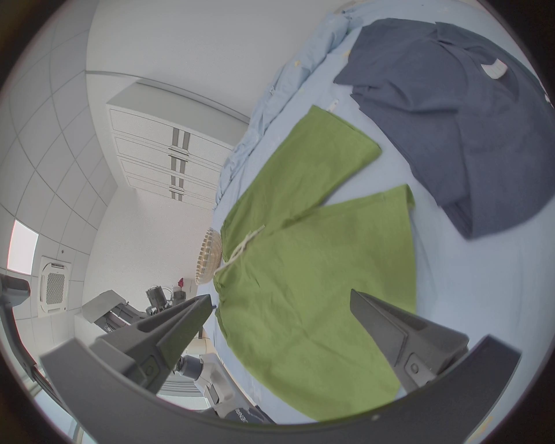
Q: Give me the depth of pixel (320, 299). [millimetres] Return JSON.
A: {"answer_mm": 142}
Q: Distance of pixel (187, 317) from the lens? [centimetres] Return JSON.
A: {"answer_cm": 6.0}
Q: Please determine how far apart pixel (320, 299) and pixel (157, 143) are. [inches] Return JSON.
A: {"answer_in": 76.3}
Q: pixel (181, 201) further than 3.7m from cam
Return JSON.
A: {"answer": false}
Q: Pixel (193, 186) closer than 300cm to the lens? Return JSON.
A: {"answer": true}
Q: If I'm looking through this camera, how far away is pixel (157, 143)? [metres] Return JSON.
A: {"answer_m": 1.228}
